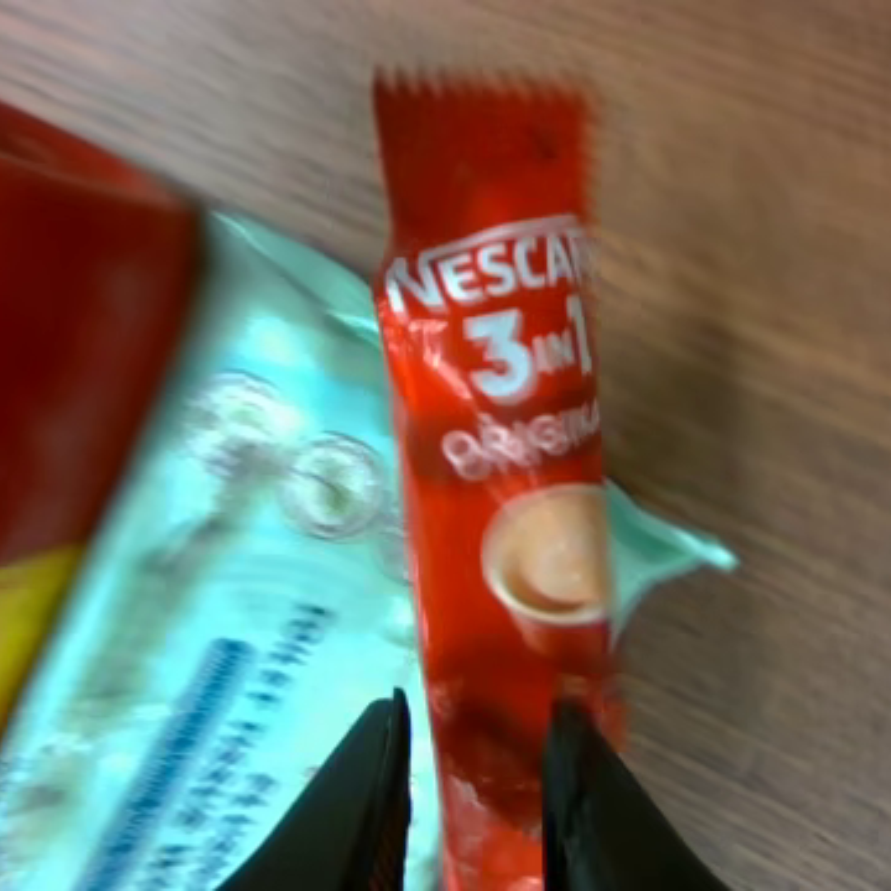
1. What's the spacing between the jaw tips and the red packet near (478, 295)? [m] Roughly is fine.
0.05
